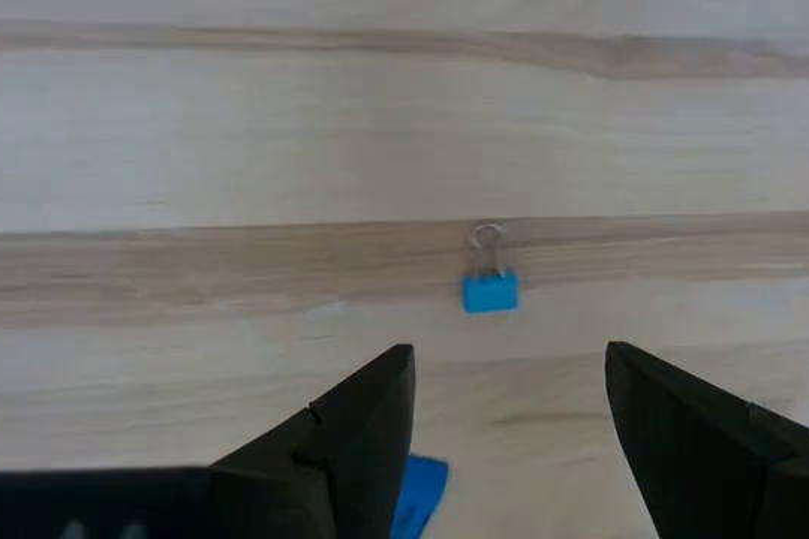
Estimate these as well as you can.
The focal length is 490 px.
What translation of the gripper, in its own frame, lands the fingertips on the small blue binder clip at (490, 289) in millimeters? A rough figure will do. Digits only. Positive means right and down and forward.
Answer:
-2, -3, +34
